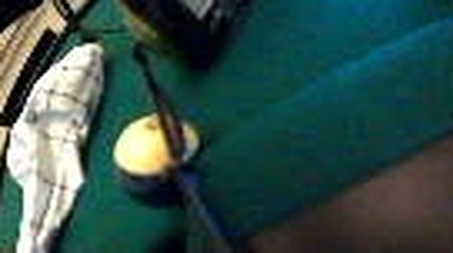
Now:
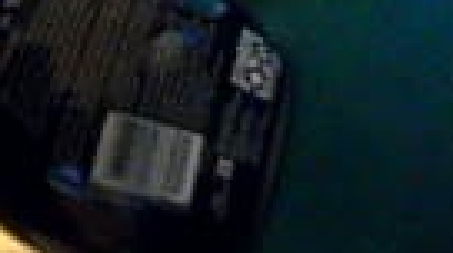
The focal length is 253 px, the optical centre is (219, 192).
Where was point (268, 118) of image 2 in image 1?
[238, 4]
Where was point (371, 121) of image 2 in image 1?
[283, 2]
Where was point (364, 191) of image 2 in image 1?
[279, 19]
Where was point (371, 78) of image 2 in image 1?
out of view
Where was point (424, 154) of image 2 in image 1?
[302, 7]
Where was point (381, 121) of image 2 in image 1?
[287, 1]
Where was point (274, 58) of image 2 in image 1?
out of view
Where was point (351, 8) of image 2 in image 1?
out of view
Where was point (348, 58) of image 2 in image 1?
out of view
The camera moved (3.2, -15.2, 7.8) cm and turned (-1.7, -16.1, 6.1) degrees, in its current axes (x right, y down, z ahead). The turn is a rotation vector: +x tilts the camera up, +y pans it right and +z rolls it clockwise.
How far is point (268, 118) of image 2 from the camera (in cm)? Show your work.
Same point in image 1: (238, 4)
Lens distortion: too large to triangulate
Estimated depth: about 10.6 cm
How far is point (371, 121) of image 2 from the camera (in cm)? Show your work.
Same point in image 1: (283, 2)
Lens distortion: too large to triangulate
Estimated depth: about 7.8 cm
